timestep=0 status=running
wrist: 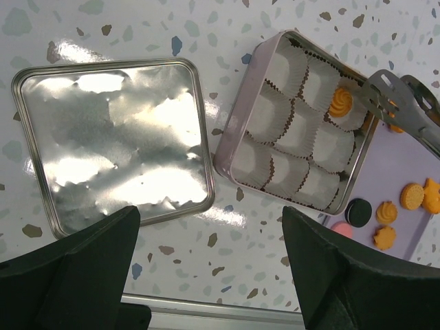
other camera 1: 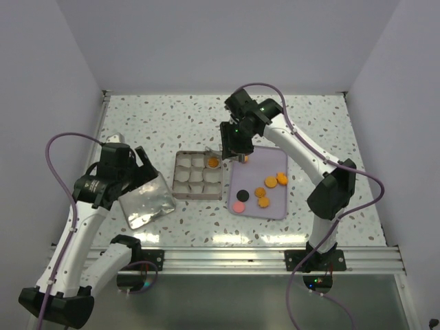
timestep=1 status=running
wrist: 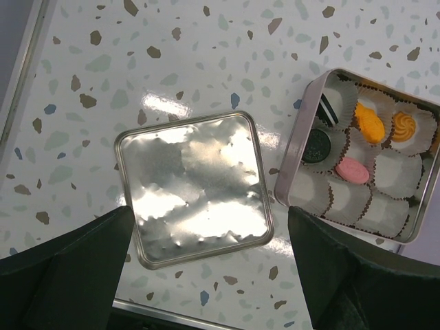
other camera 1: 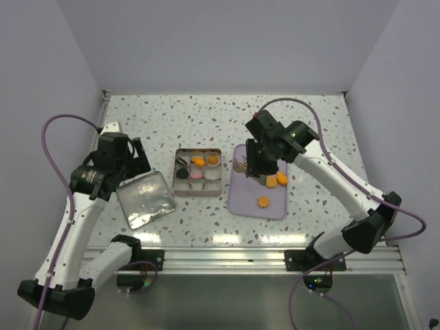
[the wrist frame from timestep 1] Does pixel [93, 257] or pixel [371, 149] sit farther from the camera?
Measured from the camera, the farther of pixel [93, 257] and pixel [371, 149] is pixel [371, 149].
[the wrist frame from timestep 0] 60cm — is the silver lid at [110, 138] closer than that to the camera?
yes
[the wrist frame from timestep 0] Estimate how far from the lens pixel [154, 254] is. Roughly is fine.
Looking through the camera, pixel [154, 254] is about 34cm away.
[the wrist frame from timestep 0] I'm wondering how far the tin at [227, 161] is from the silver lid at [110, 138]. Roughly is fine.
Measured point to point, the silver lid at [110, 138] and the tin at [227, 161] are 13cm apart.
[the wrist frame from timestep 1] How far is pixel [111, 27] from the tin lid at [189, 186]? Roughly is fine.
The estimated distance from the tin lid at [189, 186] to pixel [111, 27] is 23cm.
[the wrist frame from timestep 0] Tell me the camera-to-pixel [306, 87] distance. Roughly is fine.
Pixel [306, 87] is at a depth of 36cm.
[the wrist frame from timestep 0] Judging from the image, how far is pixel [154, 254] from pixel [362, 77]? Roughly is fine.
A string stretched from pixel [154, 254] to pixel [362, 77] would measure 34cm.
